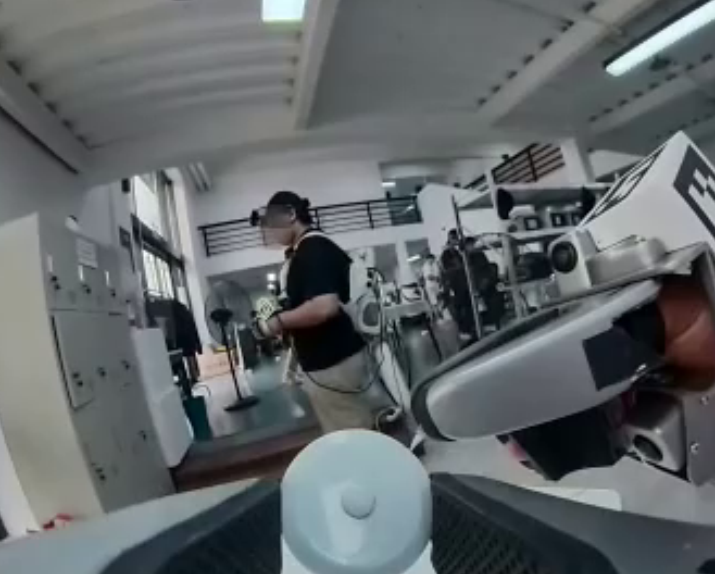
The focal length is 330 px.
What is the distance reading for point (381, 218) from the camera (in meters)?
5.443

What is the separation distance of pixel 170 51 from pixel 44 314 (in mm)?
1729

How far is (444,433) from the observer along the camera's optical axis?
11.3 centimetres

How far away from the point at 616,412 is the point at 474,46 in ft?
9.885

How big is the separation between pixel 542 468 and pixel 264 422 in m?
3.173

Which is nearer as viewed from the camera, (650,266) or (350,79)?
(650,266)

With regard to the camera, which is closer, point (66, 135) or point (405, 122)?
point (66, 135)

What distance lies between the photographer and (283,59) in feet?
6.920

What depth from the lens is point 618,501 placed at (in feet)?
1.267

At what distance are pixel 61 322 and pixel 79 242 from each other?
55.1 centimetres

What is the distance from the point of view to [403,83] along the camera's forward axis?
2655 mm

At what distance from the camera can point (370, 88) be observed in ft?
8.656

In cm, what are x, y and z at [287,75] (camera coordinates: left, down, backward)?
(52.2, -164.2, -229.0)

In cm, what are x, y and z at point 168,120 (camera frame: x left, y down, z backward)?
(155.0, -141.2, -237.1)

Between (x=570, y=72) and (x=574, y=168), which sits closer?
(x=570, y=72)

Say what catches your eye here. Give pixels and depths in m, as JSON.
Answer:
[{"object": "pale disc", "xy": [355, 505], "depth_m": 0.084}]

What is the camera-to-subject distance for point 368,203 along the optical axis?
5.416 m

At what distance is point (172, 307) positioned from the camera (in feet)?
12.172
